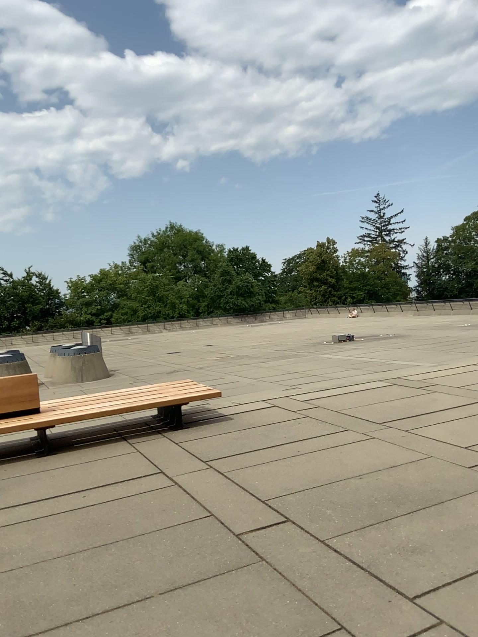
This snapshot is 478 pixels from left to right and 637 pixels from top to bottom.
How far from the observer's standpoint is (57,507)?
13.4 ft

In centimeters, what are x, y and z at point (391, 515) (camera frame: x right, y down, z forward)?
(100, 131, 350)

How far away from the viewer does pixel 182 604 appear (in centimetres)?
265

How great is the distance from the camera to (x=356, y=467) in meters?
4.43

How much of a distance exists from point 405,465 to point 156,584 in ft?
7.93

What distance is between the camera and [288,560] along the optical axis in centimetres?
300

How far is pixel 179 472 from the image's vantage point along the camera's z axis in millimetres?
4637

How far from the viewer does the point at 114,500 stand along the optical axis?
413 cm

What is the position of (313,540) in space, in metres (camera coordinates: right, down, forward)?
(0.45, 1.36, 3.22)

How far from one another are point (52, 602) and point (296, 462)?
7.90ft

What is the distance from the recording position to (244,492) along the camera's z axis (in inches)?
159

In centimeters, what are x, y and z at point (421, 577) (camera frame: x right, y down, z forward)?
(93, 135, 273)

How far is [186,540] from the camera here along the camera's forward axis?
131 inches

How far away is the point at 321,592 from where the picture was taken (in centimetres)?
267
